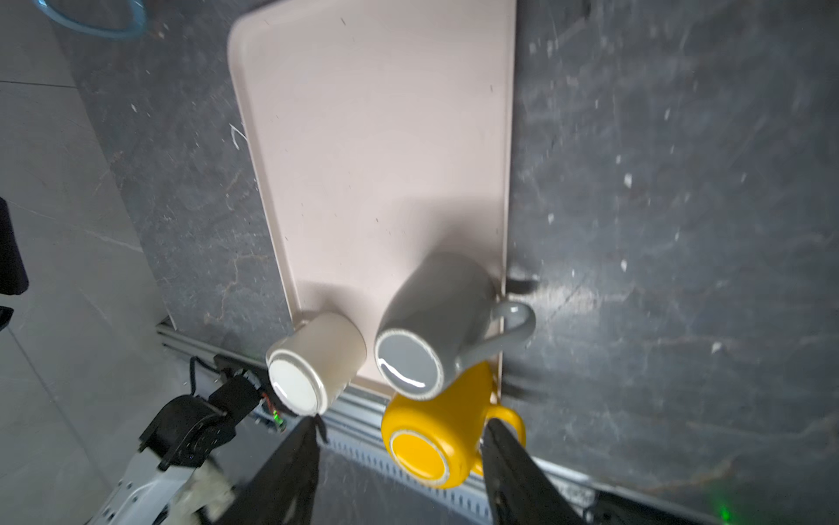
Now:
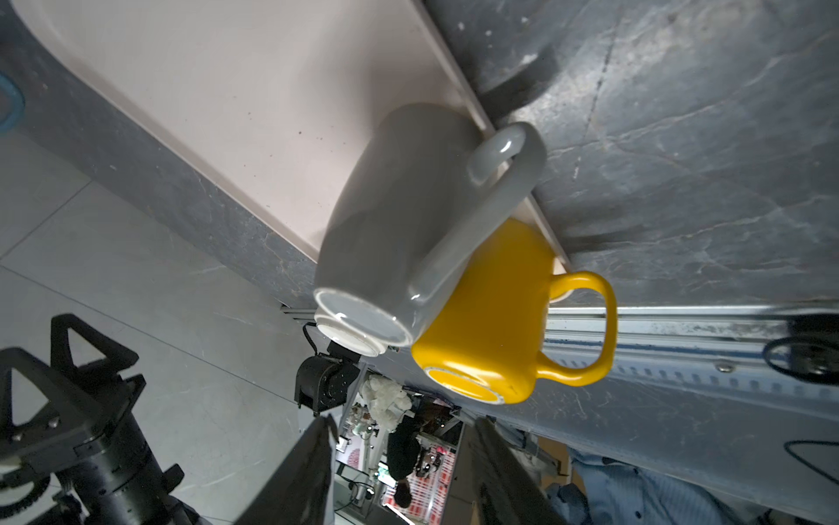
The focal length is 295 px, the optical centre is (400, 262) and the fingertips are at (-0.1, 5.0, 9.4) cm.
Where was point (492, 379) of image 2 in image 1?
[450, 454]
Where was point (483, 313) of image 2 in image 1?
[457, 404]
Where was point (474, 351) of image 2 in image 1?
[448, 427]
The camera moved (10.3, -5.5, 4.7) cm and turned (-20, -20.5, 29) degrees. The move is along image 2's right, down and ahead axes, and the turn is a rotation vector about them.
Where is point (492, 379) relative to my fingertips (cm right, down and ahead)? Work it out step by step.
Match in image 1: (450, 454)
Lens distortion: small
Without the rotation = (450, 454) rotated by (20, 20.5, -29) degrees = (622, 280)
Shift in x = 622 - 492 = 130 px
Pixels from centre = 622 - 400 = 222 px
Depth = (focal length * move right - pixels from centre * move ahead) / shift = (295 * 10.3 - 222 * 4.7) / 130 = (3038.5 - 1043.4) / 130 = 1995.1 / 130 = 15.3 cm
Right of the camera: about 4.8 cm
Down from the camera: about 5.7 cm
Offset = (right, down, depth) - fingertips = (4.8, 5.7, 15.3) - (-0.1, 5.0, 9.4) = (4.9, 0.7, 5.9) cm
Between the fingers? no
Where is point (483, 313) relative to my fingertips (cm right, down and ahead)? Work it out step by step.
Match in image 1: (457, 404)
Lens distortion: small
Without the rotation = (457, 404) rotated by (20, 20.5, -29) degrees = (611, 233)
Shift in x = 611 - 483 = 128 px
Pixels from centre = 611 - 400 = 211 px
Depth = (focal length * move right - pixels from centre * move ahead) / shift = (295 * 10.3 - 211 * 4.7) / 128 = (3038.5 - 991.7) / 128 = 2046.8 / 128 = 16.0 cm
Right of the camera: about 4.5 cm
Down from the camera: about 2.6 cm
Offset = (right, down, depth) - fingertips = (4.5, 2.6, 16.0) - (-0.1, 5.0, 9.4) = (4.6, -2.4, 6.6) cm
Between the fingers? no
